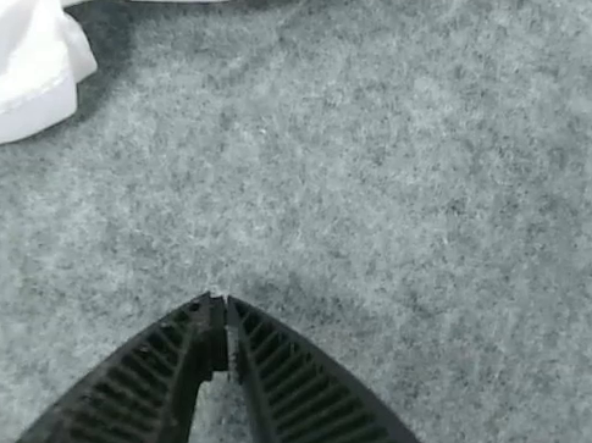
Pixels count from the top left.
pixel (175, 108) distance to camera: 14cm
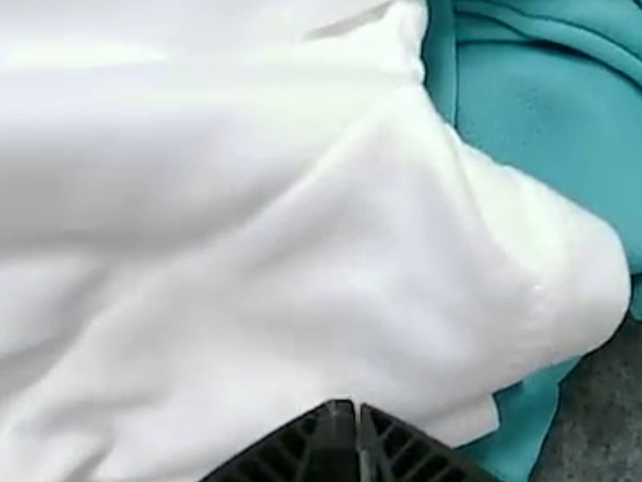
pixel (13, 217) distance to camera: 12cm
